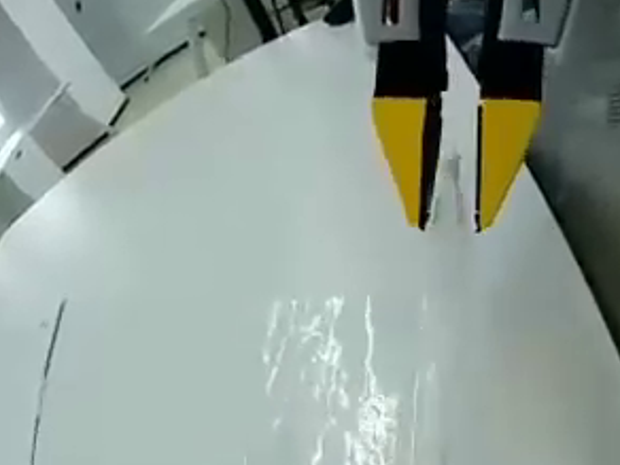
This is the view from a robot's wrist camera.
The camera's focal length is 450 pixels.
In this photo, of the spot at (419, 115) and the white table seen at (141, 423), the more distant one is the white table seen at (141, 423).
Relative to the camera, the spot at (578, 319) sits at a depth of twenty-two centimetres.
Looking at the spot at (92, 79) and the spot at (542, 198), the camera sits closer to the spot at (542, 198).
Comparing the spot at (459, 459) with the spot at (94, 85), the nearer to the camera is the spot at (459, 459).
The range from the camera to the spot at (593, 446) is seventeen centimetres.
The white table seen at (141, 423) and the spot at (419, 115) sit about thirty-three centimetres from each other.
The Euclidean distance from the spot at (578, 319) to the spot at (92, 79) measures four hundred twenty-eight centimetres.
